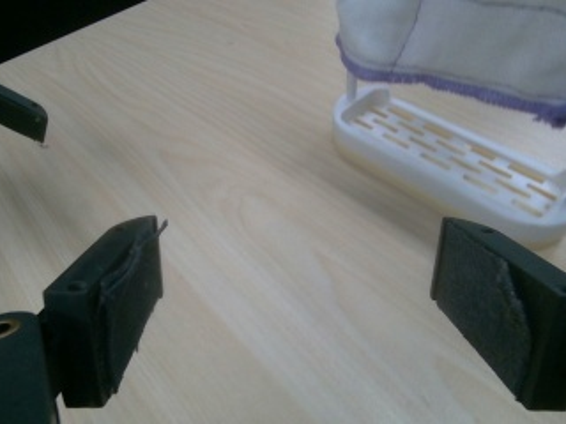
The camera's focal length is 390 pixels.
(1) Report the depth value at the point at (540, 156). Answer in centimeters.
Solution: 27.7
(2) Where along the depth axis is the point at (64, 136), counting from the camera, in centimeters?
Solution: 33.4
(3) Distance of the point at (312, 145) from the lens, in centimeters?
Solution: 30.3
(4) Tell me how far into the scene the point at (269, 165) sits, measured from the camera. Answer in centimeters.
Solution: 29.2
